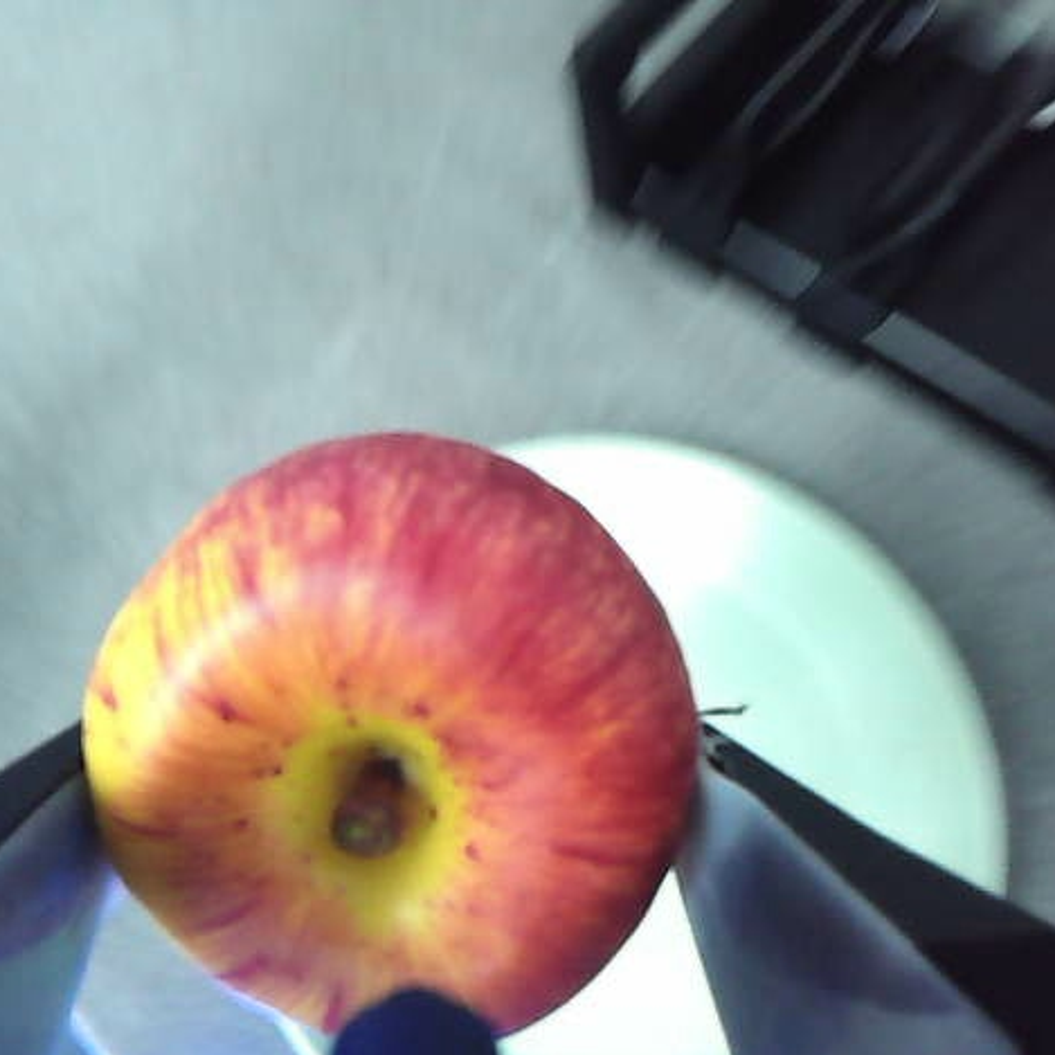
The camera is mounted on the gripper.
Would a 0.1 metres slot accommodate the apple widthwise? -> Yep
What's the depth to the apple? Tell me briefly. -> It's about 0.109 metres away.
